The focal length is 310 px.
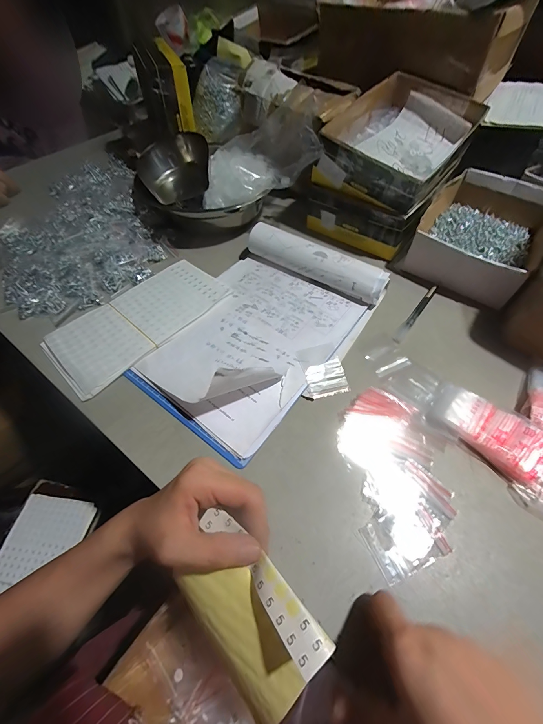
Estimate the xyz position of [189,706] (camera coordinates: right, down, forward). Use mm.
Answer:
(-86, 360, 318)

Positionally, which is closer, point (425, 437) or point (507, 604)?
point (507, 604)

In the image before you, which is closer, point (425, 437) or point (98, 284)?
point (425, 437)

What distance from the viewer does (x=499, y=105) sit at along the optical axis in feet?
1.937

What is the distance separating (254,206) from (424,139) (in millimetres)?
330

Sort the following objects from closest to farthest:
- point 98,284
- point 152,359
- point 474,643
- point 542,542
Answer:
point 474,643 < point 542,542 < point 152,359 < point 98,284

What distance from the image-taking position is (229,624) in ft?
0.774

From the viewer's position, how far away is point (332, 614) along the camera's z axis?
0.250m

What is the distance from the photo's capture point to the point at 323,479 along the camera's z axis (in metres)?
0.314

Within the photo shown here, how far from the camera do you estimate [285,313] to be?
0.437 meters

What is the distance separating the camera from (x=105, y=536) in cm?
27.1

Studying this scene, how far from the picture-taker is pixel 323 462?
1.061 ft

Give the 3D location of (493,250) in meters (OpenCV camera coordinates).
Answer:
(0.360, -0.181, 0.496)

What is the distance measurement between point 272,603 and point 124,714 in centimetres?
17.4

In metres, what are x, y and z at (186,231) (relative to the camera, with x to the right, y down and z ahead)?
(-0.153, -0.235, 0.551)

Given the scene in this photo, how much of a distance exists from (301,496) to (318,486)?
0.067 ft

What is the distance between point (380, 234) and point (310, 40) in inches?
24.96

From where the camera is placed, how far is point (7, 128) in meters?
0.908

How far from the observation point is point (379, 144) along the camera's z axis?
20.52 inches

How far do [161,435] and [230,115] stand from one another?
2.410 feet

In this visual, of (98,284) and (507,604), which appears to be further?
(98,284)

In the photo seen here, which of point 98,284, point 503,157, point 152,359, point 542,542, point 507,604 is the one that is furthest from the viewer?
point 503,157

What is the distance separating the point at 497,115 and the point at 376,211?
0.371 meters
